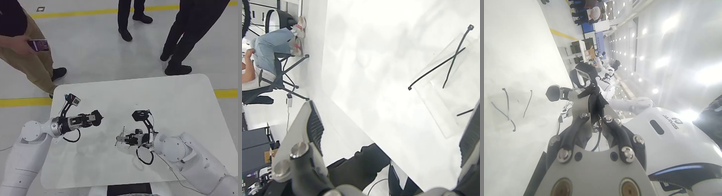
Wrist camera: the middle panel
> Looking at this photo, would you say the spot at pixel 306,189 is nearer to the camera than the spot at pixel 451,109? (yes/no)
Yes
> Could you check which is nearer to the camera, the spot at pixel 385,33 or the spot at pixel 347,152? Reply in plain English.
the spot at pixel 385,33
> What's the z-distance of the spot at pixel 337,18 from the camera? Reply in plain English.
It's about 17.3 in away.
